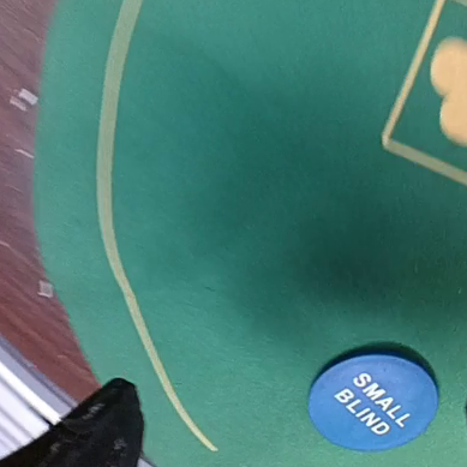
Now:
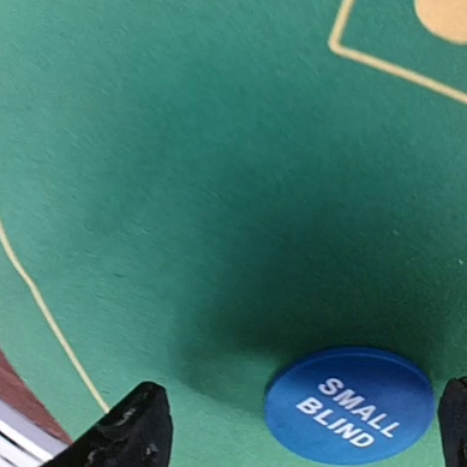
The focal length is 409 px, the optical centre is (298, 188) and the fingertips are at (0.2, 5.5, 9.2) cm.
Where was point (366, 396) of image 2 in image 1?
[387, 389]
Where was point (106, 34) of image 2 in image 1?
[221, 111]
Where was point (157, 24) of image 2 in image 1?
[262, 111]
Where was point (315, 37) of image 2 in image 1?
[372, 137]
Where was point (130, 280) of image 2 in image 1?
[218, 292]
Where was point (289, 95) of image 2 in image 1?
[352, 174]
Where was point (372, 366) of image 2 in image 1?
[393, 366]
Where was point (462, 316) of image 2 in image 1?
[460, 332]
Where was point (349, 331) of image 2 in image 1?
[378, 339]
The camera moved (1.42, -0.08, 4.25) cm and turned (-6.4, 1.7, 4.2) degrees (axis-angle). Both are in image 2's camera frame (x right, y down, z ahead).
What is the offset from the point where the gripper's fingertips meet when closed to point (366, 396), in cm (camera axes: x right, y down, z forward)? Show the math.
Same point in image 1: (387, 389)
Lens distortion: significant, but it mostly cancels in the depth
Without the rotation = (387, 389) rotated by (6.4, -1.7, -4.2) degrees = (383, 328)
Disparity in y = 328 - 396 = -68 px
Pixels from centre = 328 - 188 = 140 px
Depth = (focal length × move down - pixels from centre × move ahead) / disparity = (409 × (-0.08) - 140 × 4.25) / (-68) = (-32.72 - 595) / (-68) = -627.72 / (-68) = 9.2 cm
Right of the camera ≈ 1.7 cm
Down from the camera ≈ 5.2 cm
Offset = (right, down, depth) - fingertips = (1.7, 5.2, 9.2) - (0.2, 5.5, 9.2) = (1.5, -0.3, 0.0) cm
Between the fingers? yes
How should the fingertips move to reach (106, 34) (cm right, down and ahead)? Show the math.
Same point in image 1: (221, 111)
Lens distortion: too large to triangulate
Estimated depth ≈ 8.3 cm
Right of the camera ≈ -4.4 cm
Down from the camera ≈ -3.6 cm
Offset = (right, down, depth) - fingertips = (-4.4, -3.6, 8.3) - (0.2, 5.5, 9.2) = (-4.6, -9.1, -0.9) cm
Between the fingers? no
